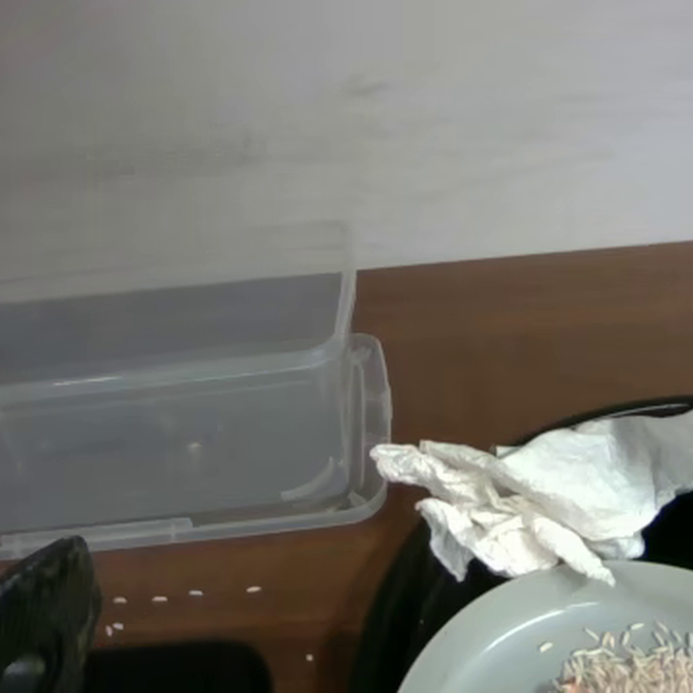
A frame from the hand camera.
How far should I advance the hand so its fingertips are level with the shallow black tray at [422, 597], in centimetres? Digits only.
13.0
How far apart are the jaw tips and the plate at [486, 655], in centimetres? Digits only.
17.9
What is the lateral distance, with direction, from the gripper tips to the shallow black tray at [422, 597], in centimetres? Digits only. Count right as positive.
0.9
To have my jaws aim straight at the shallow black tray at [422, 597], which way in my camera view: up or down?
down
